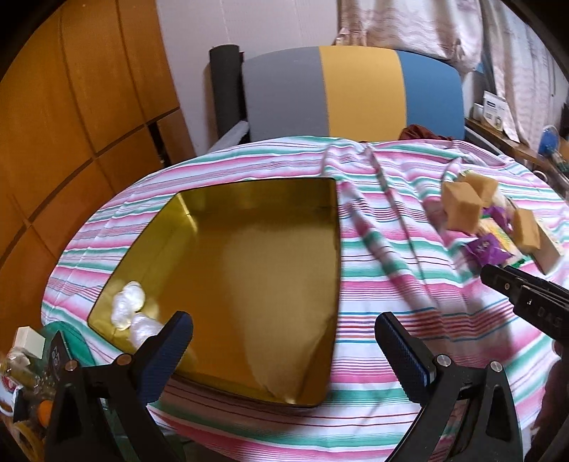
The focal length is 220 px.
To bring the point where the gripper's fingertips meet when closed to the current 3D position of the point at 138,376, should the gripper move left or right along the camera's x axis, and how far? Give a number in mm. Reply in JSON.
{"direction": "left", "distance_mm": 50}

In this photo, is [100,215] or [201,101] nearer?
[100,215]

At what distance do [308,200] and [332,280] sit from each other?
0.137 metres

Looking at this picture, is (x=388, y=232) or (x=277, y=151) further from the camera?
(x=277, y=151)

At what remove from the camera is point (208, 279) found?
0.262 metres

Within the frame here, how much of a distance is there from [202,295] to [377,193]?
0.299 metres

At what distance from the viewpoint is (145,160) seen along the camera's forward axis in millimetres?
850

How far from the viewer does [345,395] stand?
0.475ft

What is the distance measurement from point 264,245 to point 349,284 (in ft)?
0.406

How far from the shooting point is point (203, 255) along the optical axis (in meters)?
0.295

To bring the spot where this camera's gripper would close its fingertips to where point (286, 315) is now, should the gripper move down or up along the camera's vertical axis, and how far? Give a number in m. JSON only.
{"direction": "down", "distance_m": 0.032}

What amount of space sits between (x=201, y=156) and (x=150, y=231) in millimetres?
336

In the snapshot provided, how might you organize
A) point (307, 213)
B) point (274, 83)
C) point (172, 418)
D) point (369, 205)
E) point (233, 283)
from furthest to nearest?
point (274, 83) > point (307, 213) > point (369, 205) > point (233, 283) > point (172, 418)

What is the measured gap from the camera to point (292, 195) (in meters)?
0.319

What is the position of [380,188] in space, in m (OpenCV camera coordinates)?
(0.164, -0.102, 0.333)

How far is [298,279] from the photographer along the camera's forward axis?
0.794 feet

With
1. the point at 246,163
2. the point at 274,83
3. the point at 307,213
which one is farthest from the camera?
the point at 274,83

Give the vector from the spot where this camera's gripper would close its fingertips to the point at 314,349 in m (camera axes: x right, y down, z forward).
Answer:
(0.029, 0.057, 0.052)

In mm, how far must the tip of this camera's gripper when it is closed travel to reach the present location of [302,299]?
97

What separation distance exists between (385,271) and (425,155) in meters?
0.374

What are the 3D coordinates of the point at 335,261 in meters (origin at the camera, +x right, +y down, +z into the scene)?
(0.061, 0.015, 0.250)

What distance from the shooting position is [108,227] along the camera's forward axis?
0.422 meters

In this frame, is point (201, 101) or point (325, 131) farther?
point (201, 101)

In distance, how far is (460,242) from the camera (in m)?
0.227

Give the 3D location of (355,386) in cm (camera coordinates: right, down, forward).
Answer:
(6.0, 11.5, 14.8)

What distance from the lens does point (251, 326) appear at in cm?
21.0

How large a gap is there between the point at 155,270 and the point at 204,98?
1253mm
